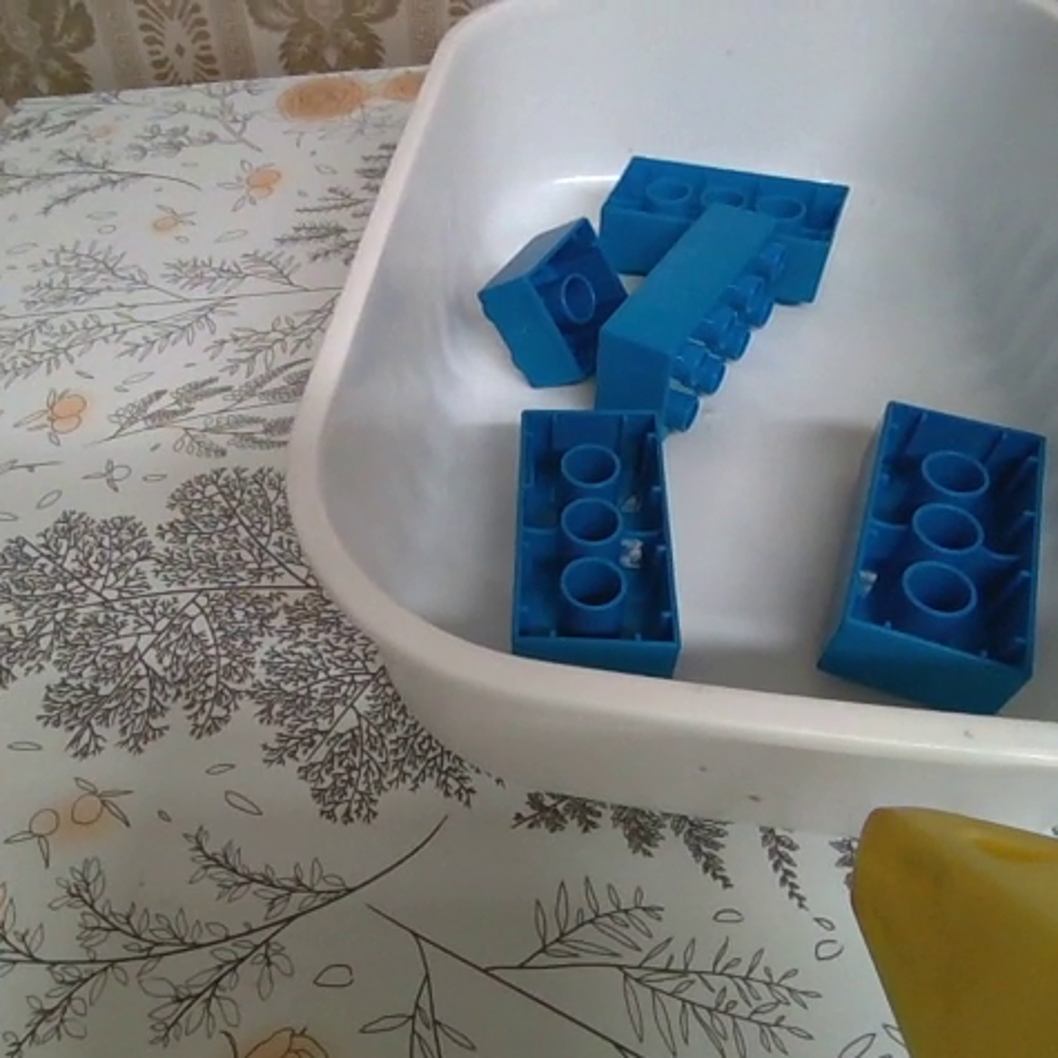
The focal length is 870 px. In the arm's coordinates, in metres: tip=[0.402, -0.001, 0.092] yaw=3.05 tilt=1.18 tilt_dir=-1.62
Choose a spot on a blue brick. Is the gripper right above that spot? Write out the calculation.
Blue brick: at (934, 629)
Spot straight below the gripper: (459, 1017)
Error right in the image: about 0.094 m
Error up in the image: about 0.058 m
Image right, in the arm's axes = (cos(yaw), sin(yaw)) = (cos(3.05), sin(3.05)) = (-0.996, 0.091)
Image up, in the arm's axes = (-sin(yaw), cos(yaw)) = (-0.091, -0.996)
Move = error right * image right + error up * image up = 0.094 * (-0.996, 0.091) + 0.058 * (-0.091, -0.996) = (-0.099, -0.049) m
Goal = tip + move = (0.402, -0.001) + (-0.099, -0.049) = (0.303, -0.050) m
Distance to move = sqrt((-0.099)^2 + (-0.049)^2) = 0.110 m
Lined up (within 0.02 m)? 0.110 >= 0.02, so no
